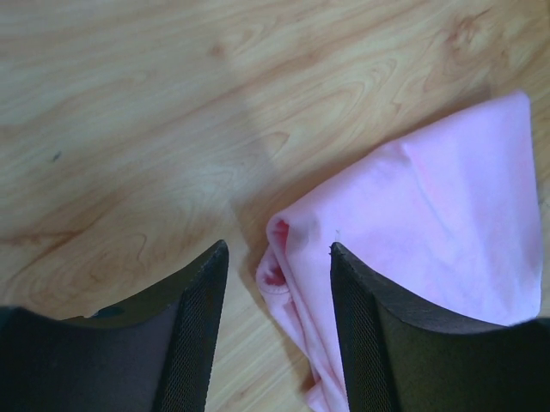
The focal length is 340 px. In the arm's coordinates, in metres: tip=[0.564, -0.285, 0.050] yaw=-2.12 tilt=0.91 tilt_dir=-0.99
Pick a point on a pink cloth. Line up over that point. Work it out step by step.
Pink cloth: at (436, 209)
Spot straight below the gripper: (251, 244)
Gap right in the image ~ 0.124 m
Gap up in the image ~ 0.016 m
Image right, in the arm's axes = (cos(yaw), sin(yaw)) = (cos(-2.12), sin(-2.12)) = (-0.522, -0.853)
Image up, in the arm's axes = (-sin(yaw), cos(yaw)) = (0.853, -0.522)
Move = gap right * image right + gap up * image up = 0.124 * (-0.522, -0.853) + 0.016 * (0.853, -0.522) = (-0.051, -0.114) m
New position = tip + move = (0.564, -0.285) + (-0.051, -0.114) = (0.513, -0.399) m
Distance to move = sqrt((-0.051)**2 + (-0.114)**2) = 0.125 m
Lined up before moving (within 0.02 m)? 0.125 >= 0.02, so no
